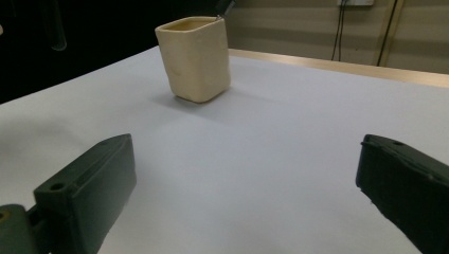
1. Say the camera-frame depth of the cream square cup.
about 29 centimetres
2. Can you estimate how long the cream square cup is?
about 14 centimetres
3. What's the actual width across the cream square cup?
about 10 centimetres
